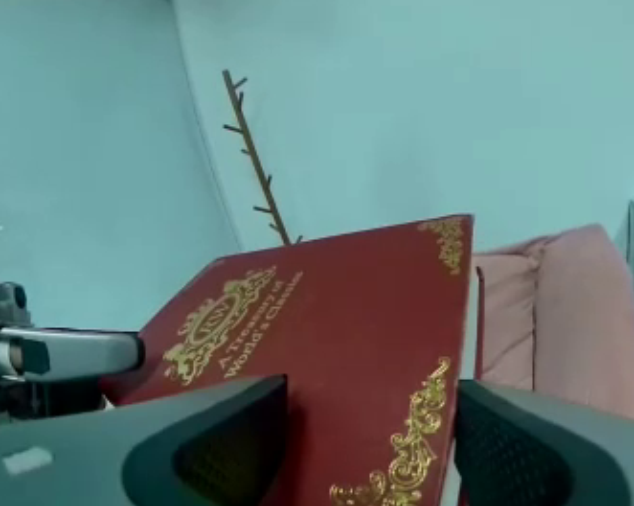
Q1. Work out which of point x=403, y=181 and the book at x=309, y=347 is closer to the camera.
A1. book at x=309, y=347

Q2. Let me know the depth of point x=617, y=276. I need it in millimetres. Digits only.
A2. 255

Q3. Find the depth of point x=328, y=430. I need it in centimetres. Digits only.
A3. 9.0

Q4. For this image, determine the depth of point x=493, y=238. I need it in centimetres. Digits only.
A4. 97.3

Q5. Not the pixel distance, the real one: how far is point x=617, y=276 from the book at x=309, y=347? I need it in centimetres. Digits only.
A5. 41.3

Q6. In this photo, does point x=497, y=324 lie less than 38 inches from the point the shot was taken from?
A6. Yes.

